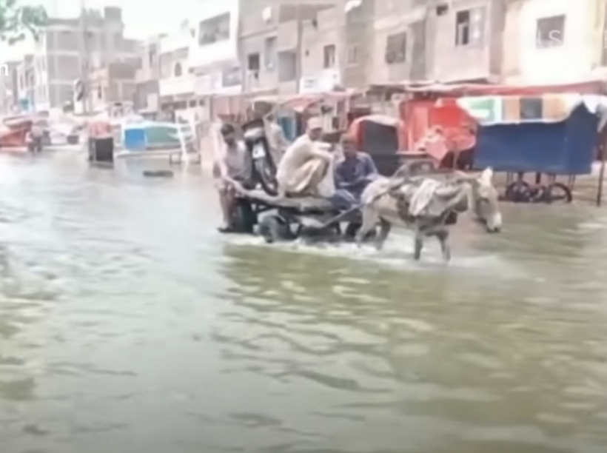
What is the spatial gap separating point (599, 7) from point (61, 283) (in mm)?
5230

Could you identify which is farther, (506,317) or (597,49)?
(597,49)

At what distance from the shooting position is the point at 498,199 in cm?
720

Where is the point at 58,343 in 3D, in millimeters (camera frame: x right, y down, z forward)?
(-889, 424, 3498)

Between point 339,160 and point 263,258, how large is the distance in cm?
92

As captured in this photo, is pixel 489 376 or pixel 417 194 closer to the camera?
pixel 489 376

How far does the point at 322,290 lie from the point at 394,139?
12.9 ft

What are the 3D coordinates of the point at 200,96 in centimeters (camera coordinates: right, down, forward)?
(-87, -110, 815)

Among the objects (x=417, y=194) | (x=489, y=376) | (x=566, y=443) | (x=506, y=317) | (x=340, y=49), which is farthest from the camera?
(x=340, y=49)

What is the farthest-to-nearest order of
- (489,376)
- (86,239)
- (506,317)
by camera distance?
(86,239) → (506,317) → (489,376)

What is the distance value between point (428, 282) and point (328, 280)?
485 millimetres

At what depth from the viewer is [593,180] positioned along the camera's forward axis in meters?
7.85

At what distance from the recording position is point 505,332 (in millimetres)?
3686

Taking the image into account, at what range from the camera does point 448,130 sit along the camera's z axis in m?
8.41

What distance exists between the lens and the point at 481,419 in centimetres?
273

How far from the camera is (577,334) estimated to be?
365 cm

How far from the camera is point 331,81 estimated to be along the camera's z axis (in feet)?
26.0

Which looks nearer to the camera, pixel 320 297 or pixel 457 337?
pixel 457 337

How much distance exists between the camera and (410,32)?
8.41 m

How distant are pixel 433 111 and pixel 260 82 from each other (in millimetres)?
1601

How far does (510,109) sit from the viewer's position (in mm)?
7898

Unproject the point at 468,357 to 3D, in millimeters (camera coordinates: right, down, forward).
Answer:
(572, 454, 3342)

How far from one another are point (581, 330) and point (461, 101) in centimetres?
476
